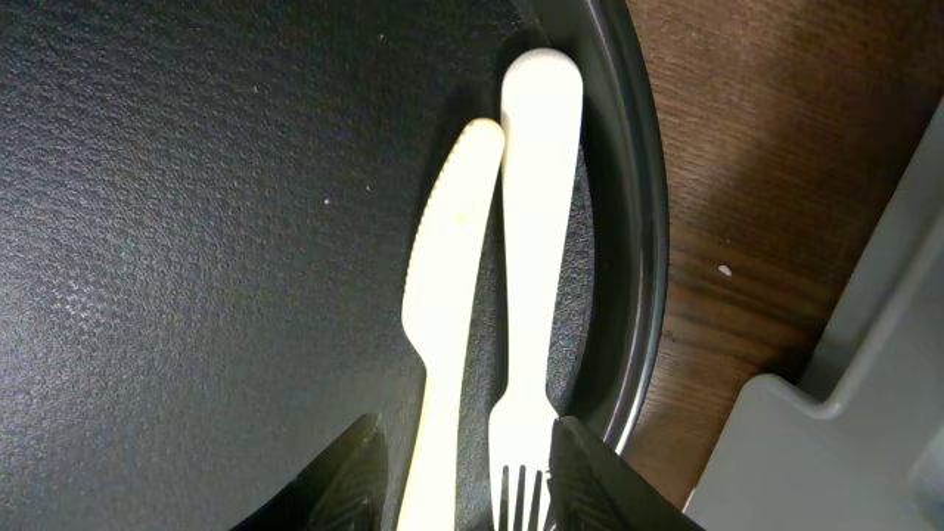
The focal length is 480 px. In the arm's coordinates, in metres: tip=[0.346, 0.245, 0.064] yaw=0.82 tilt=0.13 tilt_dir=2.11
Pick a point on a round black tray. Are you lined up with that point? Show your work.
Round black tray: pixel (221, 221)
Where the gripper would land: (461, 317)
Offset right in the picture ≈ -0.074 m
Offset up in the picture ≈ 0.029 m
Picture right, in the arm's axes = (cos(yaw), sin(yaw)) = (cos(0.82), sin(0.82)) = (0.682, 0.731)
Picture up, in the arm's axes = (-sin(yaw), cos(yaw)) = (-0.731, 0.682)
Move = offset right × picture right + offset up × picture up = -0.074 × (0.682, 0.731) + 0.029 × (-0.731, 0.682) = (-0.072, -0.034) m
Goal = tip + move = (0.346, 0.245) + (-0.072, -0.034) = (0.274, 0.211) m
Length of the move = √((-0.072)² + (-0.034)²) = 0.080 m
Lined up (within 0.02 m)? 0.080 ≥ 0.02, so no
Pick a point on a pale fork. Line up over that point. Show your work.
Pale fork: pixel (539, 221)
Where the gripper would land: (461, 317)
Offset right in the picture ≈ 0.022 m
Offset up in the picture ≈ 0.032 m
Picture right, in the arm's axes = (cos(yaw), sin(yaw)) = (cos(0.82), sin(0.82)) = (0.682, 0.731)
Picture up, in the arm's axes = (-sin(yaw), cos(yaw)) = (-0.731, 0.682)
Move = offset right × picture right + offset up × picture up = 0.022 × (0.682, 0.731) + 0.032 × (-0.731, 0.682) = (-0.008, 0.038) m
Goal = tip + move = (0.346, 0.245) + (-0.008, 0.038) = (0.338, 0.283) m
Length of the move = √((-0.008)² + 0.038²) = 0.039 m
Already lined up (within 0.02 m)? 0.039 ≥ 0.02, so no
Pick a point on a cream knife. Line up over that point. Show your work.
Cream knife: pixel (449, 252)
Where the gripper would land: (461, 317)
Offset right in the picture ≈ -0.004 m
Offset up in the picture ≈ 0.021 m
Picture right, in the arm's axes = (cos(yaw), sin(yaw)) = (cos(0.82), sin(0.82)) = (0.682, 0.731)
Picture up, in the arm's axes = (-sin(yaw), cos(yaw)) = (-0.731, 0.682)
Move = offset right × picture right + offset up × picture up = -0.004 × (0.682, 0.731) + 0.021 × (-0.731, 0.682) = (-0.018, 0.011) m
Goal = tip + move = (0.346, 0.245) + (-0.018, 0.011) = (0.328, 0.256) m
Length of the move = √((-0.018)² + 0.011²) = 0.021 m
Already lined up (within 0.02 m)? 0.021 ≥ 0.02, so no
